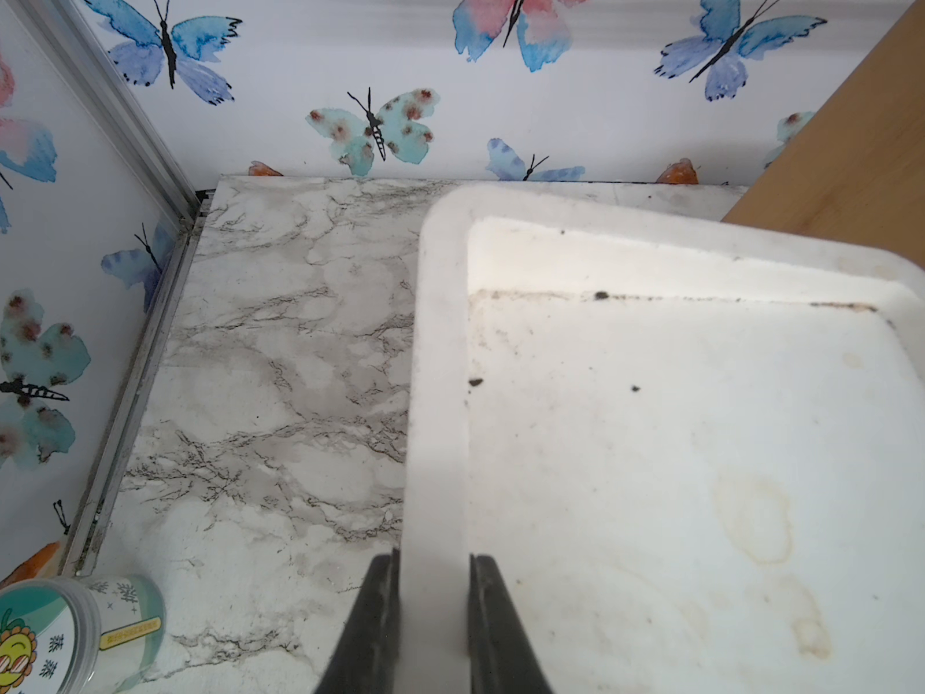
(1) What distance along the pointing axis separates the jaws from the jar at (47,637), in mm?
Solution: 72 mm.
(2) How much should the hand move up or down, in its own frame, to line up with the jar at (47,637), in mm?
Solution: 160 mm down.
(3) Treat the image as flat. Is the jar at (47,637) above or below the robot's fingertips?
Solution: Below.
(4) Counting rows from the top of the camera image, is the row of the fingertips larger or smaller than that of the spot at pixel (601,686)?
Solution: Smaller.
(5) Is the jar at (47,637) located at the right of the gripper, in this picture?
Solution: No.
